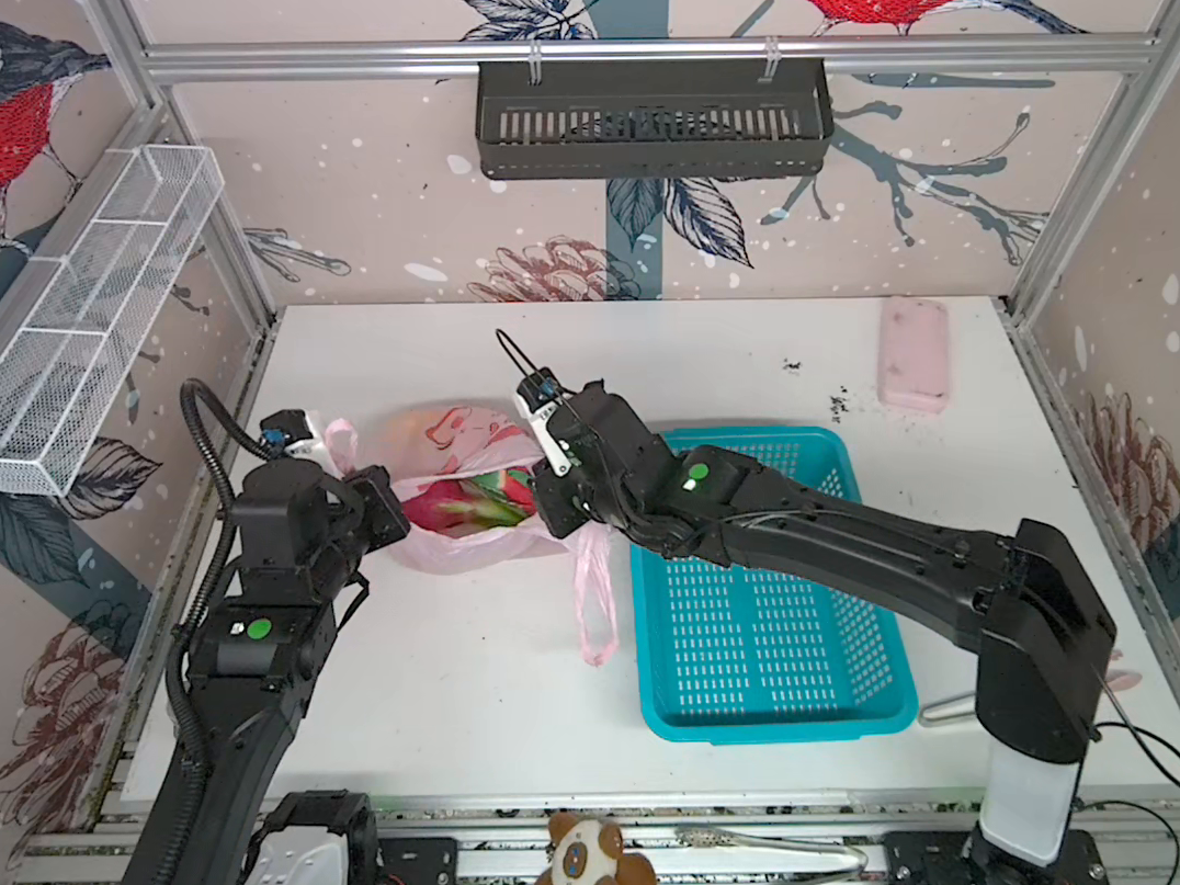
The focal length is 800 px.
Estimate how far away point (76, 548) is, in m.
0.862
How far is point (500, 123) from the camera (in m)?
0.973
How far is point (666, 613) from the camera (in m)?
0.916
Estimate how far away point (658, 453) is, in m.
0.639
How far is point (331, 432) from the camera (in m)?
0.691
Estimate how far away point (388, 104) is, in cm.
104.4
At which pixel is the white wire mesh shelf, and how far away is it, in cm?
(26, 431), 71.1 cm
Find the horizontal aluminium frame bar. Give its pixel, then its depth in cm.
(157, 58), 95.7 cm
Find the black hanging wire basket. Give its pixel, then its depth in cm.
(534, 124), 97.3 cm
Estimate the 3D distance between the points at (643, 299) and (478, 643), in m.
0.608
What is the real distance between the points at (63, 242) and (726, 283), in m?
0.880
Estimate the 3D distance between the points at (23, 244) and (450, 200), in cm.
51.3
